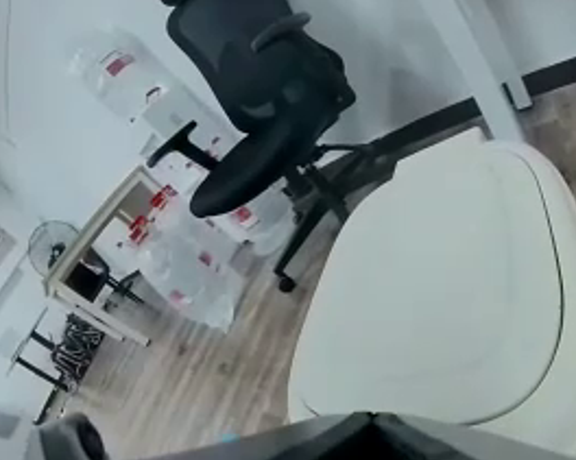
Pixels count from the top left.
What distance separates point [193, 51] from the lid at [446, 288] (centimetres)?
Just about 134.8 cm.

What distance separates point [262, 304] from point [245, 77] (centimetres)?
Just about 83.0 cm.

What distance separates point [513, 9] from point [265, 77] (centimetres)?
Just about 83.7 cm.

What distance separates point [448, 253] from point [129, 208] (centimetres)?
Just about 262.0 cm.

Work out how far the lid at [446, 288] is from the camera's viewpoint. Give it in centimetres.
That's 17.7 cm.

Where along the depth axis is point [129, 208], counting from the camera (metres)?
2.472 m or so.

